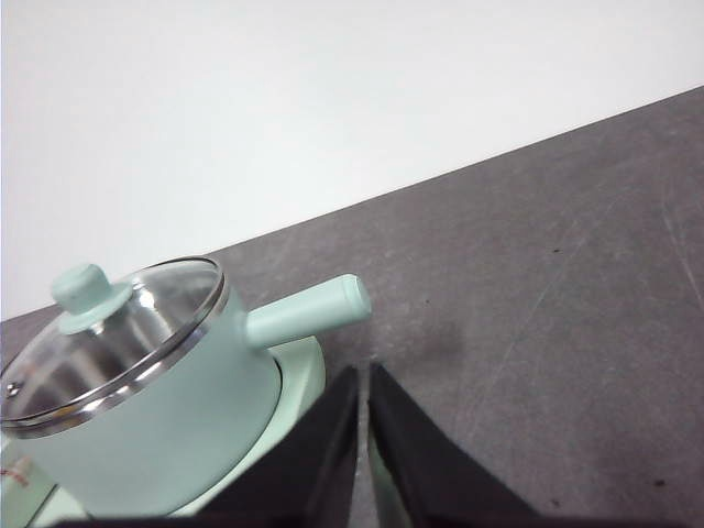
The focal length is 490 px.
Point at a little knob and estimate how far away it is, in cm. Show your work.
Location: (79, 289)
Endpoints: (73, 267), (101, 321)
Size in the image = √((101 - 73)² + (321 - 267)²) = 61 px
Physical size ≈ 3.8 cm
Distance = focal length × physical size / size in the image = 490 × 3.8 / 61 = 30.5 cm
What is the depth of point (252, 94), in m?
0.717
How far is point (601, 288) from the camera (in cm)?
39.5
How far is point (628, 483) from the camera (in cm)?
26.2
